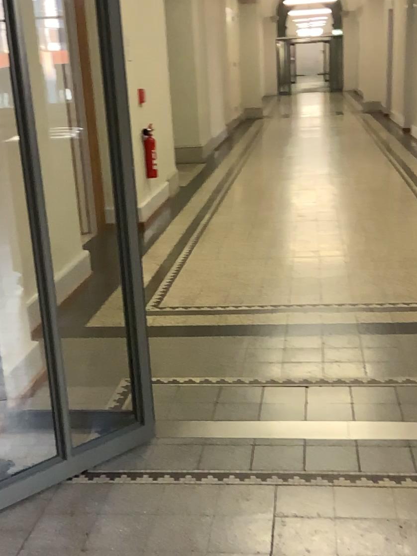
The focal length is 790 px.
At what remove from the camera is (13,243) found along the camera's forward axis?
354 cm

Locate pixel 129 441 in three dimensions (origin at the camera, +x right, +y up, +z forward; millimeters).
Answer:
(-312, -643, 3124)

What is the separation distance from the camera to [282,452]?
3059 millimetres

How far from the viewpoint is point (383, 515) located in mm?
2590

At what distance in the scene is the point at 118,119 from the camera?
2.82 meters

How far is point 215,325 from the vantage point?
4516mm

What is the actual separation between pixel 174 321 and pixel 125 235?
1.68 m

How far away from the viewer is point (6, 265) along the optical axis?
139 inches

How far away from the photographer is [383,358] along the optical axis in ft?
13.0

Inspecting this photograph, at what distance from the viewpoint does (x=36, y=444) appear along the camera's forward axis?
3.10 meters

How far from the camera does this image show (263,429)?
326 cm

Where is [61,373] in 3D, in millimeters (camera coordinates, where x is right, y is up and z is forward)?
(-540, -353, 2926)

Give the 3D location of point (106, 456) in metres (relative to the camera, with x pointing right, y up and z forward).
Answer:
(-0.39, -0.68, 3.03)
